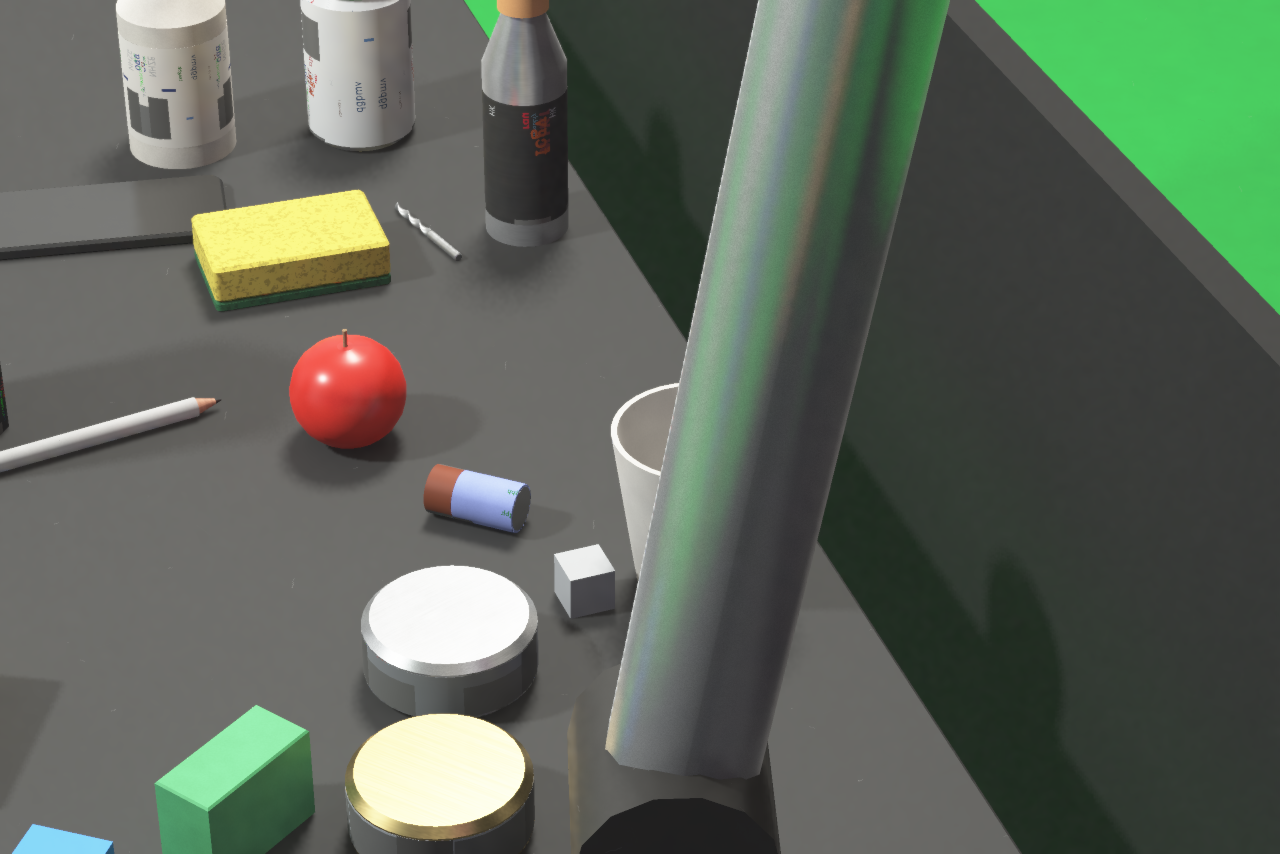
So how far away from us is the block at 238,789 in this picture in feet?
~4.3 feet
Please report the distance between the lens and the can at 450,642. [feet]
~4.7 feet
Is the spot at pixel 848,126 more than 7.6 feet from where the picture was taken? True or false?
False
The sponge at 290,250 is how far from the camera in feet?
~5.7 feet
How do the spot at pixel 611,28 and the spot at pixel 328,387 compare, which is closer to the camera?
The spot at pixel 328,387
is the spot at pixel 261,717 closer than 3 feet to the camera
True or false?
False
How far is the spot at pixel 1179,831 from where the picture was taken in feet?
~4.7 feet
